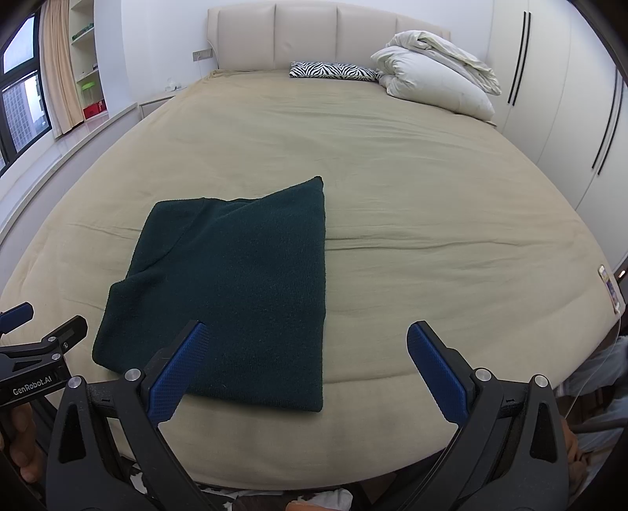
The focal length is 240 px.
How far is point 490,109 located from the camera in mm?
981

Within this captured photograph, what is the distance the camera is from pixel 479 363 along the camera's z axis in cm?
23.6

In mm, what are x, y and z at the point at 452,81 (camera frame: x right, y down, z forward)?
(720, -945, 881)

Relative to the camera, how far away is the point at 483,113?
99.8 cm

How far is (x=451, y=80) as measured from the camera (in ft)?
2.88

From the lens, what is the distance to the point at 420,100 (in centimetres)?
98.1

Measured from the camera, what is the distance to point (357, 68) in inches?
51.74

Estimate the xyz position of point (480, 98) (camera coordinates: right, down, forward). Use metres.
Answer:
(0.945, -0.941, 0.933)

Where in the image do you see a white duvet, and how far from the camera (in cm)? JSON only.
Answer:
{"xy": [436, 79], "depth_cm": 87.9}

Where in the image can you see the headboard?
[325, 37]

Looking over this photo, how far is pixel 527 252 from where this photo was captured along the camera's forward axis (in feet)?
1.20

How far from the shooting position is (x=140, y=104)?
1.35 metres

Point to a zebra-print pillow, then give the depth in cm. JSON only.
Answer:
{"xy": [334, 71], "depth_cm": 129.1}
